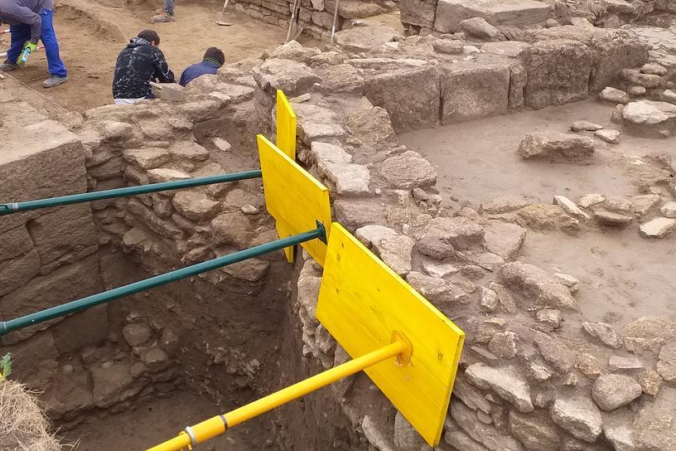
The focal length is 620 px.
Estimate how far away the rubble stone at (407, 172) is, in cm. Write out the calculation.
Edges: (378, 173), (434, 168)
True size ≈ 31.7 cm
Size in pixels = √((434 - 378)² + (173 - 168)²) = 56 px
Distance from the camera = focal length · true size / size in pixels = 620 · 31.7 / 56 = 351.0 cm
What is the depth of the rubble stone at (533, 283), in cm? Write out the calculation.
Edges: (501, 266), (575, 307)
True size ≈ 35.8 cm
Size in pixels = √((575 - 501)² + (307 - 266)²) = 85 px
Distance from the camera = focal length · true size / size in pixels = 620 · 35.8 / 85 = 261.1 cm
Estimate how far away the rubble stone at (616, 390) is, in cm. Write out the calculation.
Edges: (591, 392), (642, 392)
True size ≈ 17.7 cm
Size in pixels = 642 - 591 = 51 px
Distance from the camera = focal length · true size / size in pixels = 620 · 17.7 / 51 = 215.2 cm
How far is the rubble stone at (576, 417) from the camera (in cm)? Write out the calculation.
Edges: (550, 415), (602, 415)
True size ≈ 17.5 cm
Size in pixels = 602 - 550 = 52 px
Distance from the camera = focal length · true size / size in pixels = 620 · 17.5 / 52 = 208.7 cm
